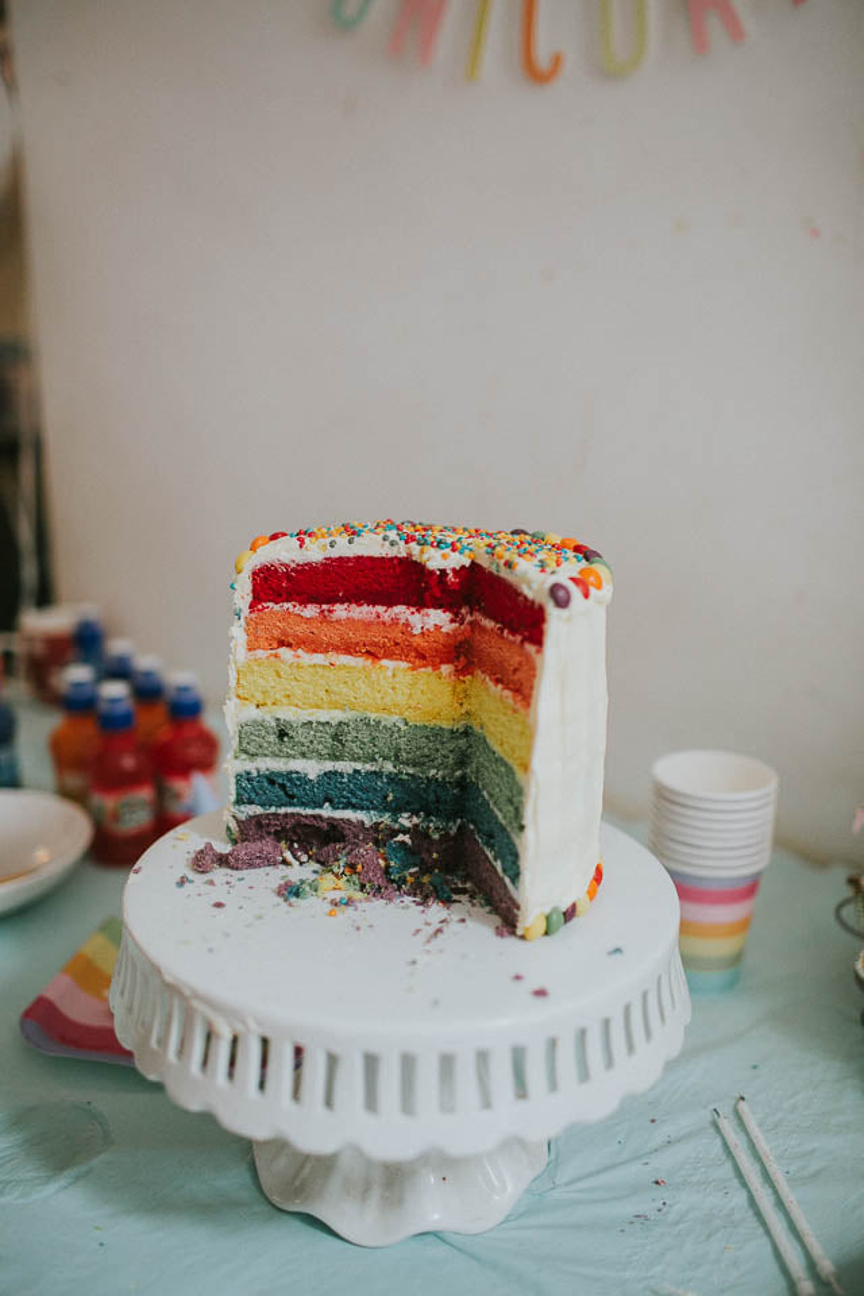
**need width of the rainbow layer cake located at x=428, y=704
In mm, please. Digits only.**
213

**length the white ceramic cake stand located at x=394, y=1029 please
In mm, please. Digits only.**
268

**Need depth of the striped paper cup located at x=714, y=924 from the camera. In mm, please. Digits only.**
815

